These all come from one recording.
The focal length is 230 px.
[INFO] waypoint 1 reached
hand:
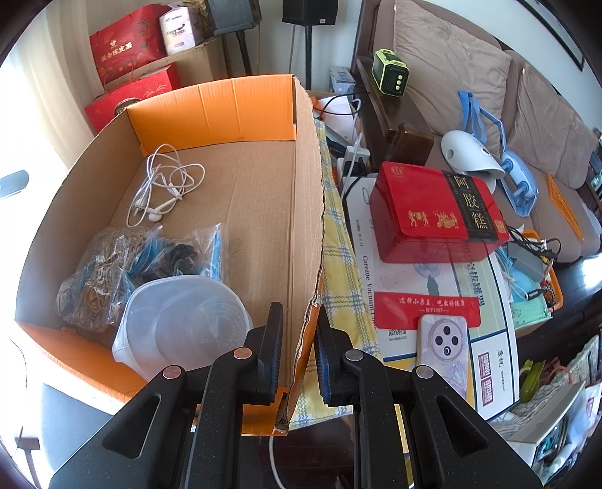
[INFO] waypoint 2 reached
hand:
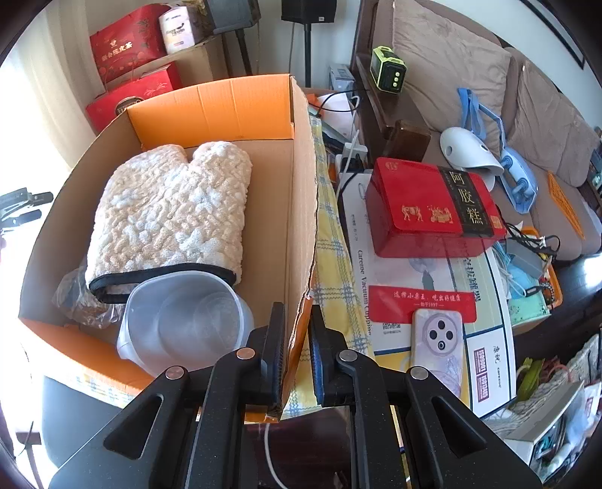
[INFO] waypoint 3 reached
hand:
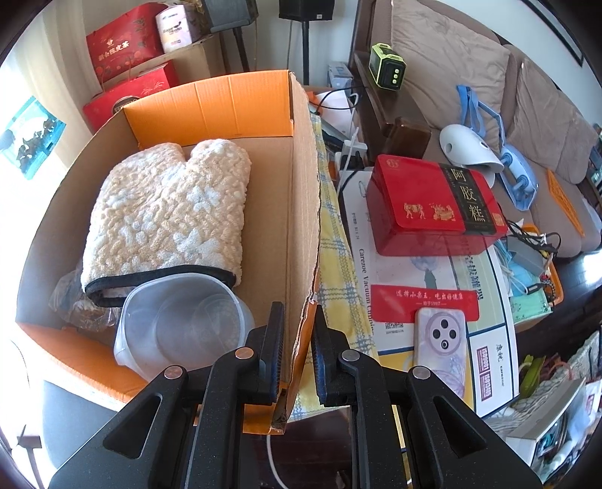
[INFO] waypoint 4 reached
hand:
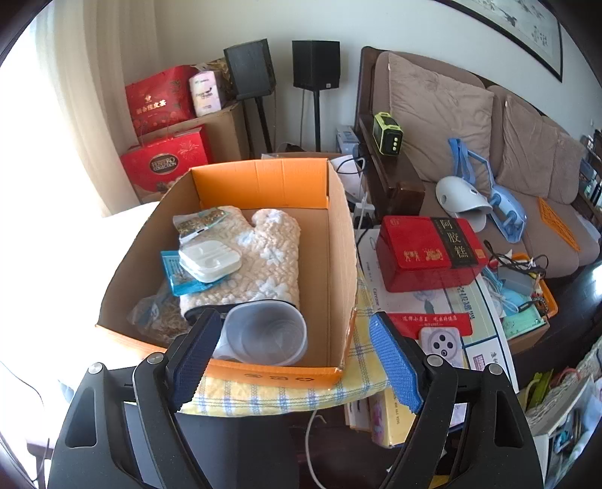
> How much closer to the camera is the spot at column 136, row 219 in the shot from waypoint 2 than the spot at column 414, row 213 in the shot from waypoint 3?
3.0 inches
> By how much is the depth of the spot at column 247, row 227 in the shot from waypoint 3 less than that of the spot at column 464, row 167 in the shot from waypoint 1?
10.4 inches
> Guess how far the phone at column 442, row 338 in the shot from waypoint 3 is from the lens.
8.7 inches
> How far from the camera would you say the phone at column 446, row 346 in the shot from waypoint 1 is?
8.6 inches
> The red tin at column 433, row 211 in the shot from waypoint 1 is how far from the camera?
9.4 inches
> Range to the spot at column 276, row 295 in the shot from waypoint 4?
9.2 inches
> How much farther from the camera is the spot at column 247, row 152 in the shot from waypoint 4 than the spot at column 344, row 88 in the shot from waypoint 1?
10.5 inches
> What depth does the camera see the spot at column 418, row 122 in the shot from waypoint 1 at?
14.1 inches
